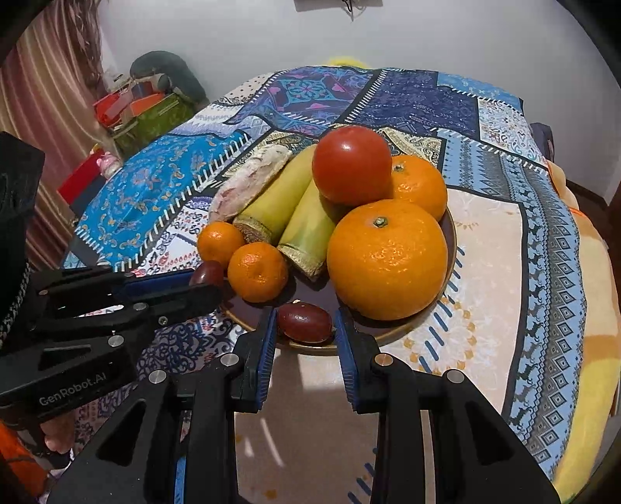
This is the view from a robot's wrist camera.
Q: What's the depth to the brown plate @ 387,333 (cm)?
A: 11.7
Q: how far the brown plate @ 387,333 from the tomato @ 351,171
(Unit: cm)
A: 8.8
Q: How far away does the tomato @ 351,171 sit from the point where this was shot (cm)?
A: 11.7
